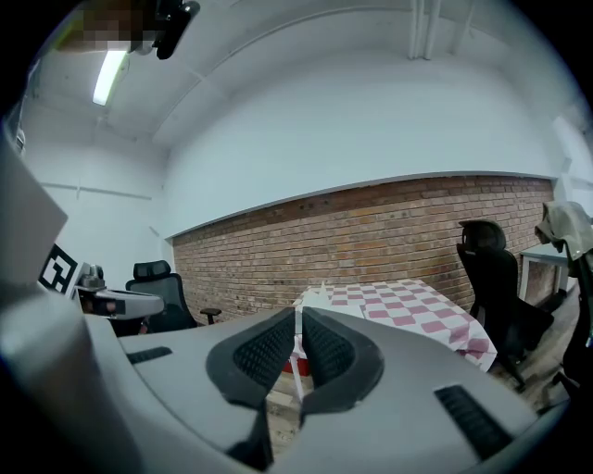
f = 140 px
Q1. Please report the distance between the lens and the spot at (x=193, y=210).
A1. around 140.2 centimetres

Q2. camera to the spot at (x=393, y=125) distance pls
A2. around 70.5 centimetres

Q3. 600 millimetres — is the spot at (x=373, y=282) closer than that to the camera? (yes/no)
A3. no

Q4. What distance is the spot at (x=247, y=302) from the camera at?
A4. around 127.1 centimetres

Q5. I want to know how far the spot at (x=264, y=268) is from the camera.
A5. around 119.8 centimetres

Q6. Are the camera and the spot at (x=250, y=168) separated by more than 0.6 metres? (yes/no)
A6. yes

